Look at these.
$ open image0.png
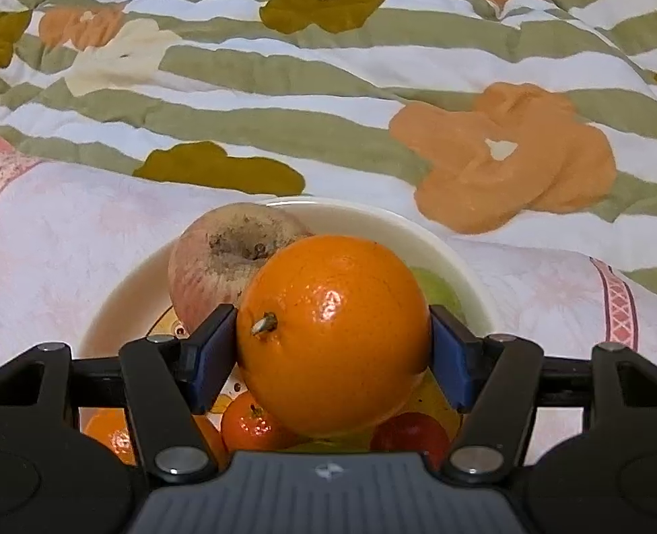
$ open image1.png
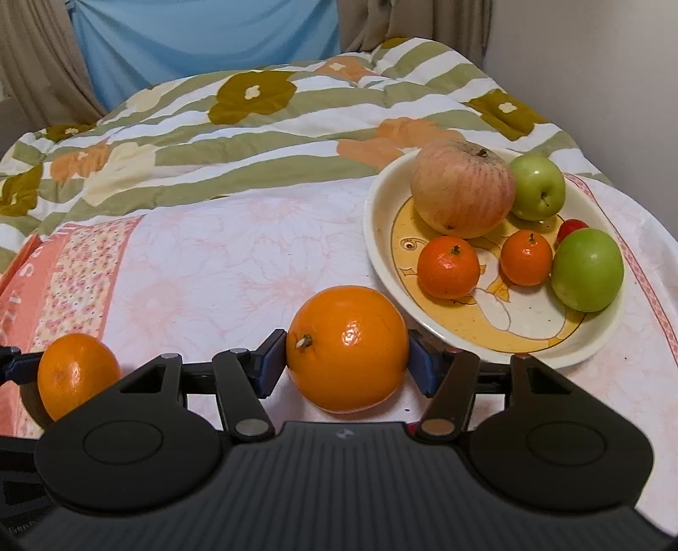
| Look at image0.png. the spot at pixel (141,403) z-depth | 3.0 inches |
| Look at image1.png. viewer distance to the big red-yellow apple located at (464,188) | 6.8 inches |
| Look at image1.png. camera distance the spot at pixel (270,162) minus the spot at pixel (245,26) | -16.3 inches |
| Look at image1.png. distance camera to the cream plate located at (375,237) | 7.4 inches |
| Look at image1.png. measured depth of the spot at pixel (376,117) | 26.4 inches |
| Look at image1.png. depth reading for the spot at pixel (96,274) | 8.7 inches |
